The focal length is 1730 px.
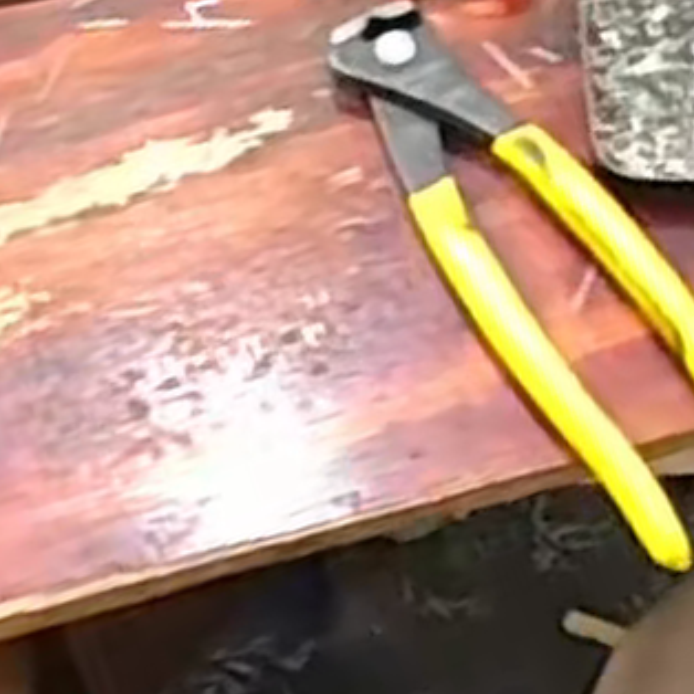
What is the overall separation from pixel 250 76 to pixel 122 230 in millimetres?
56

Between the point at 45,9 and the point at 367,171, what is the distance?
100 mm

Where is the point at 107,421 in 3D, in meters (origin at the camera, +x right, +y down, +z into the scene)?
(-0.058, 0.018, 0.424)

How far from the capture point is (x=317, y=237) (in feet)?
1.464

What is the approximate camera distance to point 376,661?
3.631 feet

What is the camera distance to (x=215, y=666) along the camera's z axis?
1084 mm

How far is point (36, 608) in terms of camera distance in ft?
1.318

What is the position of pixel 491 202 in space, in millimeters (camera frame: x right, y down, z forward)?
(38, -38, 447)

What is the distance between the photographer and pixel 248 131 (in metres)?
0.460

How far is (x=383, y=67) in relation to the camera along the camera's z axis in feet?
1.483

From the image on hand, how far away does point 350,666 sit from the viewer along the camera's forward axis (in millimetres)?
1103

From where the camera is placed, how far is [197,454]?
1.388 ft

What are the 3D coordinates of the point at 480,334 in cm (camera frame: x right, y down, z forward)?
(3.3, -0.3, 42.7)

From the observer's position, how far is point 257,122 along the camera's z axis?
461 millimetres

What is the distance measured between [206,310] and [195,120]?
57 mm
